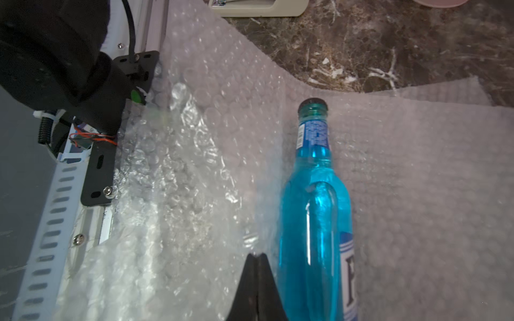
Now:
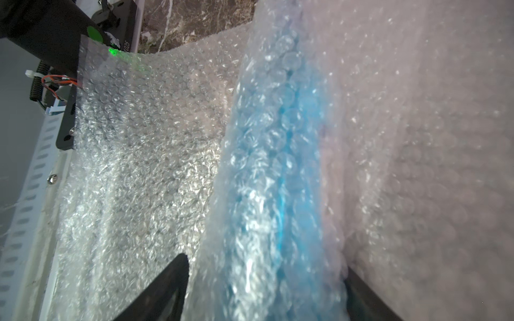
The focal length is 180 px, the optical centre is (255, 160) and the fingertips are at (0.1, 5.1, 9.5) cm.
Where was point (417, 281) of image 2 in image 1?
out of view
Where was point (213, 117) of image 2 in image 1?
[246, 185]
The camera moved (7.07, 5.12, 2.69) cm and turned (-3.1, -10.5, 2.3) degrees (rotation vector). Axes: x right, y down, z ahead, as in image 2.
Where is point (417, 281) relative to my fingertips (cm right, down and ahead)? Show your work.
Match in image 1: out of view, so can't triangulate
Estimated depth ≈ 9.3 cm
Right of the camera ≈ 8.4 cm
Down from the camera ≈ 5.9 cm
From the fingertips = (right, down, depth) − fingertips = (8.4, 5.9, 9.3) − (0.1, 5.1, 9.5) = (8.3, 0.8, -0.2) cm
Between the fingers? no
